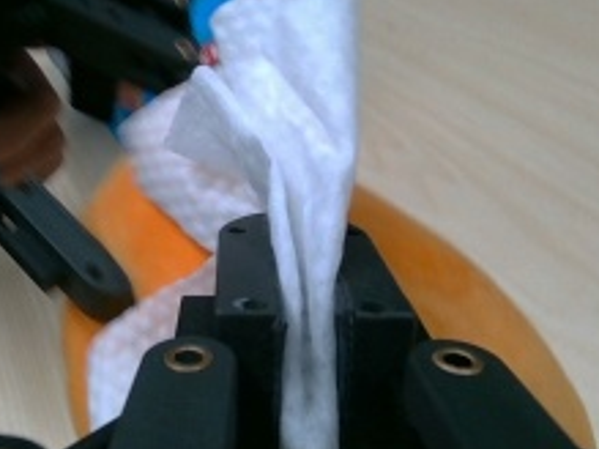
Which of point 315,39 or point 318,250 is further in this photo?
point 315,39

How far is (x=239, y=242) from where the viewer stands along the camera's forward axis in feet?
0.30

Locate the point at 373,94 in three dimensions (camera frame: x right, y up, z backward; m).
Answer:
(0.044, 0.079, -0.370)

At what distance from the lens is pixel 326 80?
4.00 inches

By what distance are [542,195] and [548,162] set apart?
26 mm

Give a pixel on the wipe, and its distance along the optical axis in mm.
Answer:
(294, 97), 104 mm

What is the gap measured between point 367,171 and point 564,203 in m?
0.09

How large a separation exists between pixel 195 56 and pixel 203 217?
75 mm

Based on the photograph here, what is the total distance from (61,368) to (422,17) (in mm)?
341

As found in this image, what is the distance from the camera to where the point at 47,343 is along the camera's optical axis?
0.25m

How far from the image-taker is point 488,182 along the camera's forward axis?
0.993 ft

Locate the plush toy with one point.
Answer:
(455,288)

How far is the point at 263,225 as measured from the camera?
98 millimetres

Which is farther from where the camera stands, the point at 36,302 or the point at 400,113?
the point at 400,113

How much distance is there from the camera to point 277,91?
0.349 ft

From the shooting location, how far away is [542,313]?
24.5 centimetres

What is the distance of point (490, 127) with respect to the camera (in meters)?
0.34

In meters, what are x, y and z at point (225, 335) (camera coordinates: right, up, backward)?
(-0.009, -0.014, -0.074)

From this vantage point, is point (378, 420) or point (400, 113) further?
point (400, 113)
